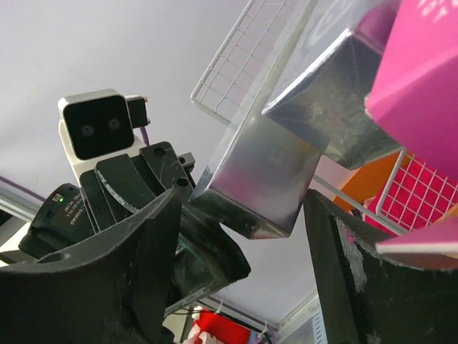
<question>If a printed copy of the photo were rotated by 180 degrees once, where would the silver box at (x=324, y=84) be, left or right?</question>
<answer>left</answer>
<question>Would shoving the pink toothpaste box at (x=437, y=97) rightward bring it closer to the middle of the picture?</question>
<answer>no</answer>
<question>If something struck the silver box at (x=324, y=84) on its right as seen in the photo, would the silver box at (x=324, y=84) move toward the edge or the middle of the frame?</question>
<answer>the middle</answer>
